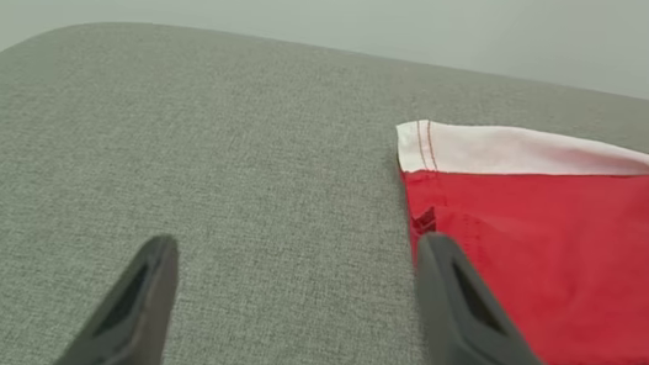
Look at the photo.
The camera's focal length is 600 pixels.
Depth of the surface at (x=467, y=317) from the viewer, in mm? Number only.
85

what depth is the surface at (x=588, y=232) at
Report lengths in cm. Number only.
24.7

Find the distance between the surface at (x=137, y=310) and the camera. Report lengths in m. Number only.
0.086

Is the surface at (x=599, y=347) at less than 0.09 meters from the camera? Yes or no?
No.

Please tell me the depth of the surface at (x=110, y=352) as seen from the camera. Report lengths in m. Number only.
0.077

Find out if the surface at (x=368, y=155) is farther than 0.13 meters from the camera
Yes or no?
Yes.

